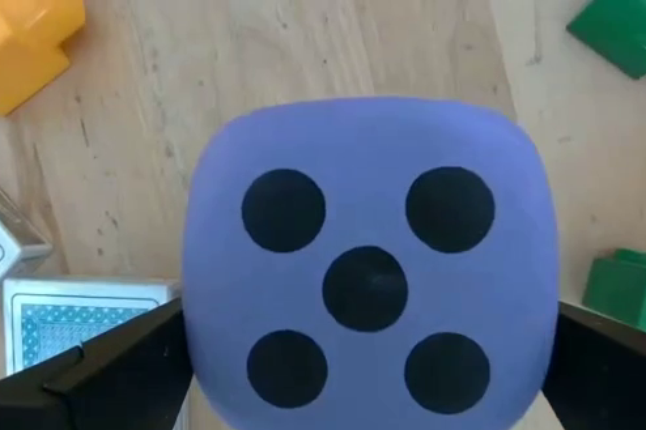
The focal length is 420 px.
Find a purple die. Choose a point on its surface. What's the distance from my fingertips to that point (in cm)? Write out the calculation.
Where the fingertips would meet: pixel (357, 310), depth ≈ 10.9 cm
Purple die: pixel (372, 259), depth ≈ 8.3 cm
Forward = object depth − fingertip depth = 8.3 − 10.9 = -2.6 cm
Right of the fingertips ≈ 0.0 cm
Down from the fingertips ≈ -1.4 cm
Distance = √(forward² + right² + down²) = √((-2.6)² + 0.0² + (-1.4)²) = 3.0 cm
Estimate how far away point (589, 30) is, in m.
0.146
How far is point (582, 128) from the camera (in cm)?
15.3
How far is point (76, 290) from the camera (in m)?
0.155
